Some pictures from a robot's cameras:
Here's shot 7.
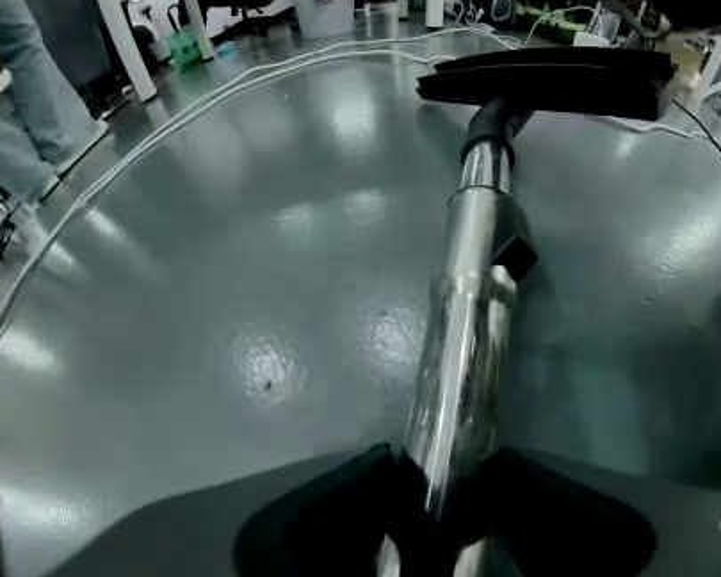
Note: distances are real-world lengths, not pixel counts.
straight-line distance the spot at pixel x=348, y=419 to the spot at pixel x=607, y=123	466 millimeters
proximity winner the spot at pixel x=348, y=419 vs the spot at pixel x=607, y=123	the spot at pixel x=348, y=419
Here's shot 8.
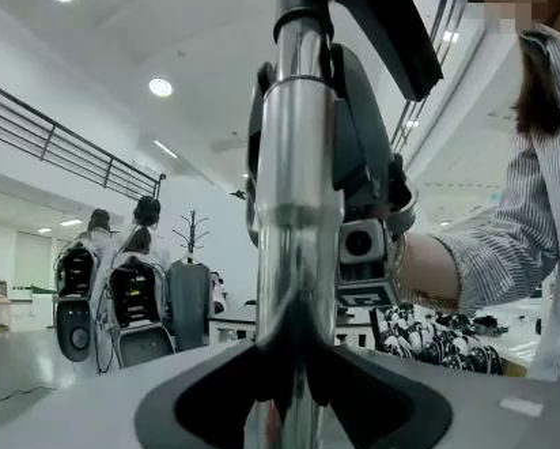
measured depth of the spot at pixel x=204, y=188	5074 millimeters
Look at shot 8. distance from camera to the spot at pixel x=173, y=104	4885 millimeters
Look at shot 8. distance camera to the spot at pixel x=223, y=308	3816 millimeters
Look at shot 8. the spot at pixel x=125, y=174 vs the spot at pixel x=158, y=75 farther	the spot at pixel x=125, y=174
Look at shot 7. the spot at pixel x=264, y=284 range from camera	175 millimeters
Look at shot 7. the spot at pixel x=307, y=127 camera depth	302 millimeters
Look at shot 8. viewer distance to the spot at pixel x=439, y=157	2196 millimeters
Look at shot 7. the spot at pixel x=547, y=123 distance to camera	242 millimeters
